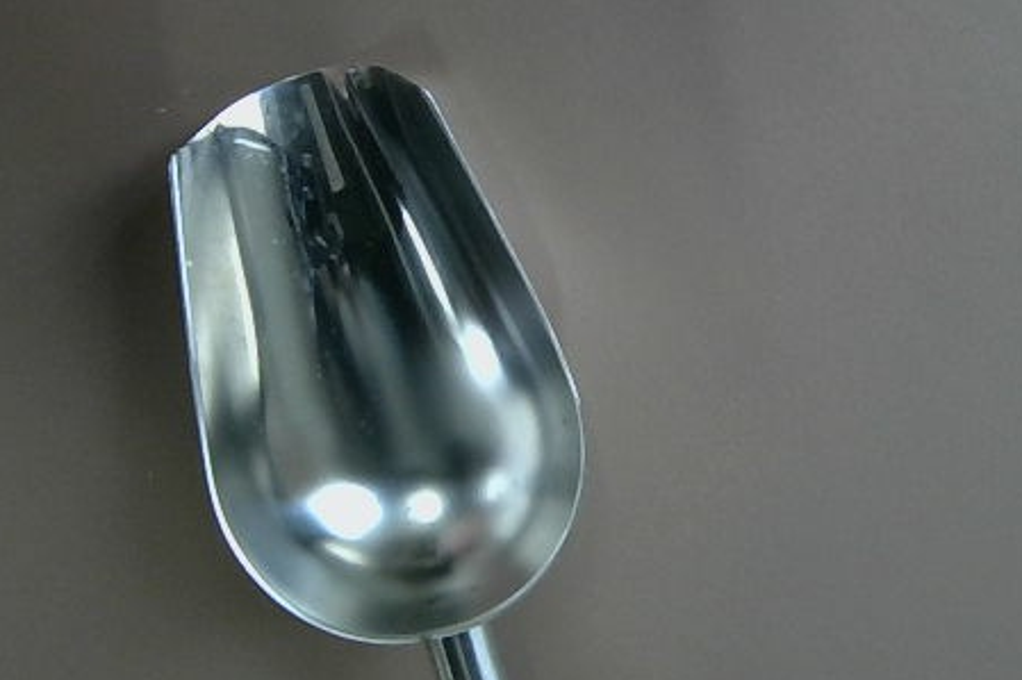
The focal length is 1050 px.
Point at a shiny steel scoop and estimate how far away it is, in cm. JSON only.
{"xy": [388, 396], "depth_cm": 28.2}
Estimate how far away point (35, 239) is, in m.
0.295
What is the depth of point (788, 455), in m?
0.310
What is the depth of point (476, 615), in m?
0.267
